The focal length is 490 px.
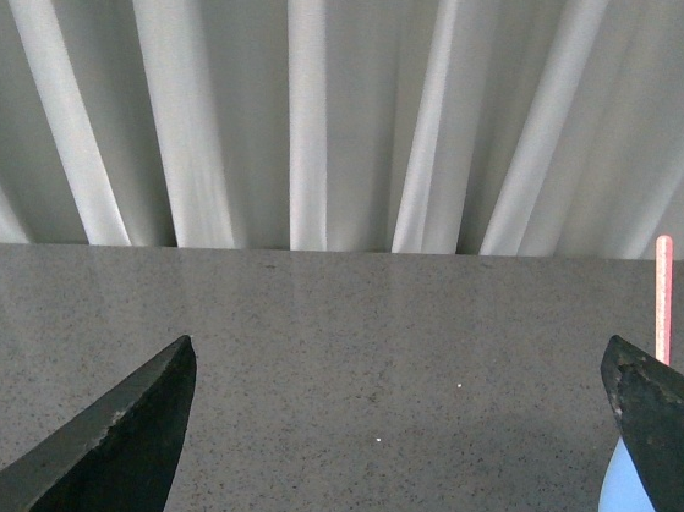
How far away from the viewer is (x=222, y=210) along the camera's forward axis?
624mm

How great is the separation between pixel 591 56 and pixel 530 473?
1.362 feet

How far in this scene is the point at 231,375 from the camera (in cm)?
46.9

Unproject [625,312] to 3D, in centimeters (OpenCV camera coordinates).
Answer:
(33.1, 6.6, 56.2)

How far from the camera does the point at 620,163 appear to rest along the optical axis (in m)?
0.603

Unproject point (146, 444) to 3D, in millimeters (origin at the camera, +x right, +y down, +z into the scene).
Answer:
(-32, 31, 79)

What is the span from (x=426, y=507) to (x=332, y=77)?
1.370ft

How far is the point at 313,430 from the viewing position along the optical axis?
1.370ft

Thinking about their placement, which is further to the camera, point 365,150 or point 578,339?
point 365,150

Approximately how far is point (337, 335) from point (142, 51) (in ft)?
1.199

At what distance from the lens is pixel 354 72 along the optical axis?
1.741 ft

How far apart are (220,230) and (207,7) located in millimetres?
267

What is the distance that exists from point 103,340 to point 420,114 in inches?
16.52

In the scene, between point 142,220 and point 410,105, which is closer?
point 410,105

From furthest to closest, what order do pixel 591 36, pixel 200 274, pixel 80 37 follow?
1. pixel 200 274
2. pixel 80 37
3. pixel 591 36

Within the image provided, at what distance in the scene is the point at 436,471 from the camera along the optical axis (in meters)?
0.387

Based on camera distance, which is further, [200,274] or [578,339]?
[200,274]

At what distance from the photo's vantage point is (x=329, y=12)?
48.1 centimetres

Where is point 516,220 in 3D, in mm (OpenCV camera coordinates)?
(223, -45, 618)

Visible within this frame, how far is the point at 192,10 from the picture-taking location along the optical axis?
0.482 metres

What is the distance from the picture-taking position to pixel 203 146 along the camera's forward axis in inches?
22.36

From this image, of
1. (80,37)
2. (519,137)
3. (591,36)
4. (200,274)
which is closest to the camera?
(591,36)

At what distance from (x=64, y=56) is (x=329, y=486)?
1.609 feet
